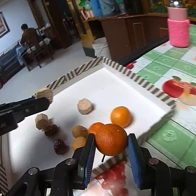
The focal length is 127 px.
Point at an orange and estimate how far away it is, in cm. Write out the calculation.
Pixel: (111, 139)
Opposite edges: (111, 123), (111, 156)
Size in pixels = 156 - 123 = 33 px
Real size: about 3.0 cm
Distance = focal length * real size / size in pixels = 127 * 3.0 / 33 = 11.5 cm
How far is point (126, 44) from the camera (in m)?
1.385
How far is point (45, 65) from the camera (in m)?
2.741
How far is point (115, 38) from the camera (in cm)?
143.5
